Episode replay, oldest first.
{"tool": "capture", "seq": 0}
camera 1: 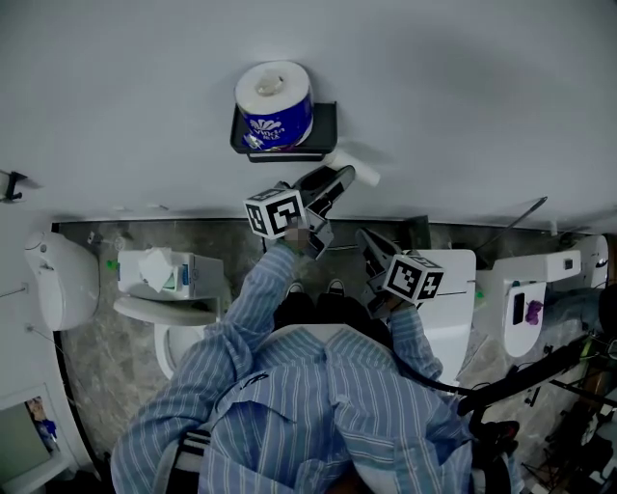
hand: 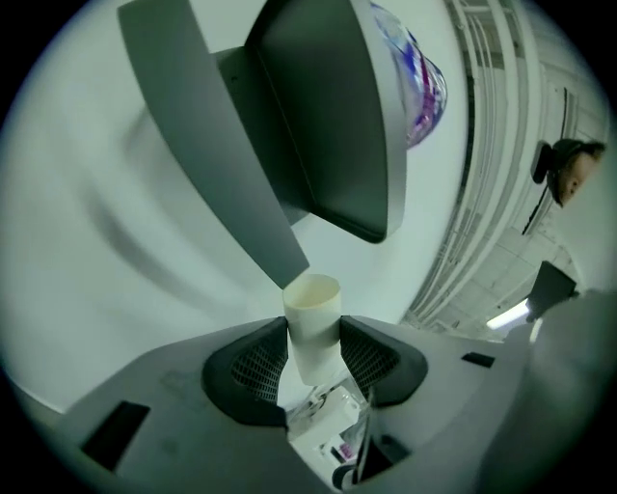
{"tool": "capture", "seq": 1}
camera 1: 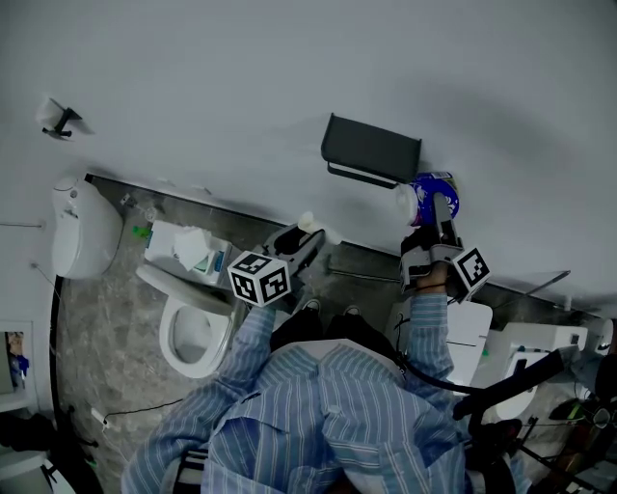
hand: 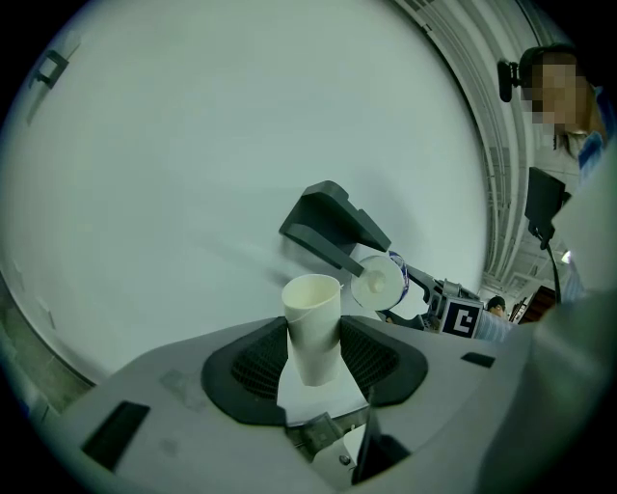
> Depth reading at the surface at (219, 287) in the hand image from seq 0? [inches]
The depth is 5.3 inches.
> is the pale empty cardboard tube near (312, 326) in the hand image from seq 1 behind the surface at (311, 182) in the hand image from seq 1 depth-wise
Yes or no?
No.
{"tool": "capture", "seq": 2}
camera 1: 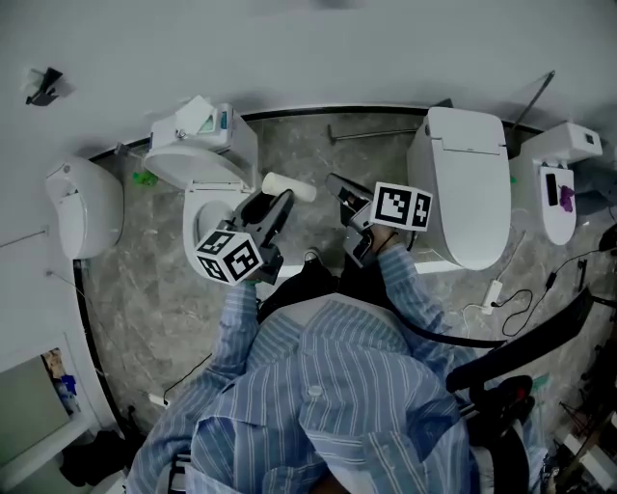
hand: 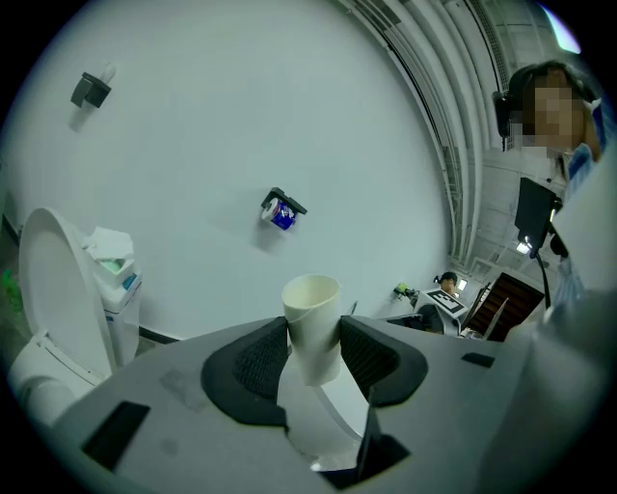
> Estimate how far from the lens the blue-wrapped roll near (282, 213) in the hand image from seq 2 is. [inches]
It's roughly 21.5 inches from the lens.
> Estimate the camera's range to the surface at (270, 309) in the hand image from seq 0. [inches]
Close to 7.5 inches.
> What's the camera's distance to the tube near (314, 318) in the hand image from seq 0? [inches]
Close to 3.7 inches.
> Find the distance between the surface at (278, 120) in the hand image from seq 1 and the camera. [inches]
Around 8.3 inches.
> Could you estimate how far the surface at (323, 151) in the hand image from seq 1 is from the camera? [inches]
10.1 inches, roughly.
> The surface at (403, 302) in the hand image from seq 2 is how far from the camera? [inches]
Looks like 79.6 inches.
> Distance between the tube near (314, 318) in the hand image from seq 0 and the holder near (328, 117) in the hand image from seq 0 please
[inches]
The distance is about 4.8 inches.
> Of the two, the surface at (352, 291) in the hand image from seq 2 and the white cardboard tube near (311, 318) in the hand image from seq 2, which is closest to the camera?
The white cardboard tube near (311, 318) in the hand image from seq 2 is the nearer one.
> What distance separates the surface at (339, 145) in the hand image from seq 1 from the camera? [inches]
It's about 10.4 inches away.
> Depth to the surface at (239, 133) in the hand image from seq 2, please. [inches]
The surface at (239, 133) in the hand image from seq 2 sits about 18.4 inches away.
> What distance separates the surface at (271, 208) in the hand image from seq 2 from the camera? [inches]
That's 21.0 inches.
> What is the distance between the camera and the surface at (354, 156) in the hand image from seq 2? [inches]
29.5 inches or so.
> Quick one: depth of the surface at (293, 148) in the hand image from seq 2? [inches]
The depth is 23.2 inches.
